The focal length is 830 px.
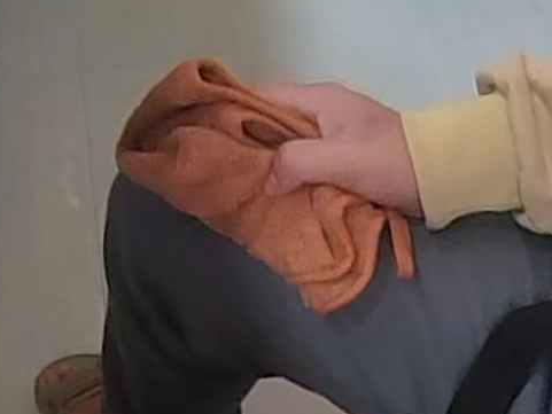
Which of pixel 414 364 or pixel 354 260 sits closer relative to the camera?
pixel 354 260

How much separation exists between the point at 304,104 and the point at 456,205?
99 mm

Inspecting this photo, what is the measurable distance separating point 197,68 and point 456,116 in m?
0.14

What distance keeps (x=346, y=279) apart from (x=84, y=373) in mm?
539

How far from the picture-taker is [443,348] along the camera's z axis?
0.47m

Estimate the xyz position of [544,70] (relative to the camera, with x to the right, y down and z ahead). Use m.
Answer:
(0.141, -0.071, 0.428)

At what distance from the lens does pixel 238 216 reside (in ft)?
1.46

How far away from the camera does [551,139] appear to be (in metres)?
0.41

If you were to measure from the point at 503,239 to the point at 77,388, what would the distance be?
1.806 ft

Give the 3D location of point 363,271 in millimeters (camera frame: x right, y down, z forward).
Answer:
(46, 34, 432)

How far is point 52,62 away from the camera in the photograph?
4.438ft

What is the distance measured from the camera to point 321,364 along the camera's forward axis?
503 mm

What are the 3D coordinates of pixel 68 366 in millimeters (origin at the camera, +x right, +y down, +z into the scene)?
(-226, 174, 907)

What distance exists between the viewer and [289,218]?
0.43 metres

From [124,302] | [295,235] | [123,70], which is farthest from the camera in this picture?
[123,70]

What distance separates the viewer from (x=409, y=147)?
1.440 ft

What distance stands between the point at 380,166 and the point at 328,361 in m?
0.14

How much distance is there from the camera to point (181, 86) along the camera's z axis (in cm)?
42.6

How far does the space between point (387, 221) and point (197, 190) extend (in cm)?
10.3

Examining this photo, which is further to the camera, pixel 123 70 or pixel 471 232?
pixel 123 70

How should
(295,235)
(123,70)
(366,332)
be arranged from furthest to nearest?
(123,70) > (366,332) > (295,235)

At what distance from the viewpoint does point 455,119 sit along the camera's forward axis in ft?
1.46

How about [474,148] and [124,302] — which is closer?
[474,148]
